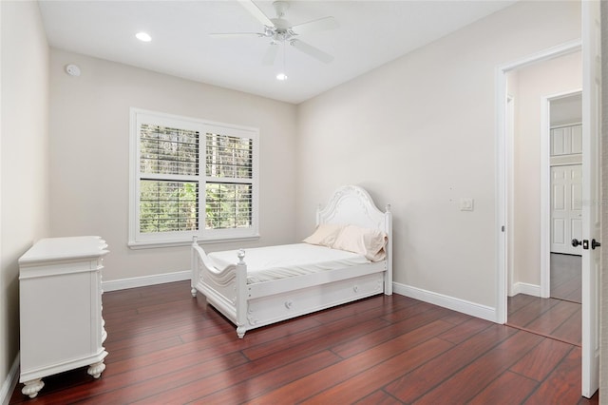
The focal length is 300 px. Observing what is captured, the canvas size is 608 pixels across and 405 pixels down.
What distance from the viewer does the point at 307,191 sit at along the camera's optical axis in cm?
528

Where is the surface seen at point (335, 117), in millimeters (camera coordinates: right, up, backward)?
(501, 1339, -4672)

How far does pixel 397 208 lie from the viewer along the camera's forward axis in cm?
375

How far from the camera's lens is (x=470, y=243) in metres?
3.03

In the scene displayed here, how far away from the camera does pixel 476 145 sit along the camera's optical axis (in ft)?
9.77

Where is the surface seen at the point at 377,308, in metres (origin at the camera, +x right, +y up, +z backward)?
(0.80, -1.15, -3.22)

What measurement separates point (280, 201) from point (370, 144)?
199 cm

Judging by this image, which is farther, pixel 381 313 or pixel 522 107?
pixel 522 107

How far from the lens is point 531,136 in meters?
3.58

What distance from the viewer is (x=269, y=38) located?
330 centimetres

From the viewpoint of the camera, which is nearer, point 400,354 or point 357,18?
point 400,354

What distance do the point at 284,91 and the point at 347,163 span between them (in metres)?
1.62

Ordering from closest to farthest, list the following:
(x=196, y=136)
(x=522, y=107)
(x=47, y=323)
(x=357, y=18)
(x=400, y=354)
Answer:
(x=47, y=323), (x=400, y=354), (x=357, y=18), (x=522, y=107), (x=196, y=136)

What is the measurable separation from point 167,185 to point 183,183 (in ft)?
0.73

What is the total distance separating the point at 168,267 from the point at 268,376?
279 cm

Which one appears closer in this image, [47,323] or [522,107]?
[47,323]

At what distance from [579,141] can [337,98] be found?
17.4 ft

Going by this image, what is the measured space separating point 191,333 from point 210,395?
96 cm

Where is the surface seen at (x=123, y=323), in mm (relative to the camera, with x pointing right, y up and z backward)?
(-1715, -1154, -2826)

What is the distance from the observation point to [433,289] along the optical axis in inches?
132

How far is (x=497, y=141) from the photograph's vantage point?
282 centimetres

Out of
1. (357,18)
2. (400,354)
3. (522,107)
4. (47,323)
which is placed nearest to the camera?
(47,323)

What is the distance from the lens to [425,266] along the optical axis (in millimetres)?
3438
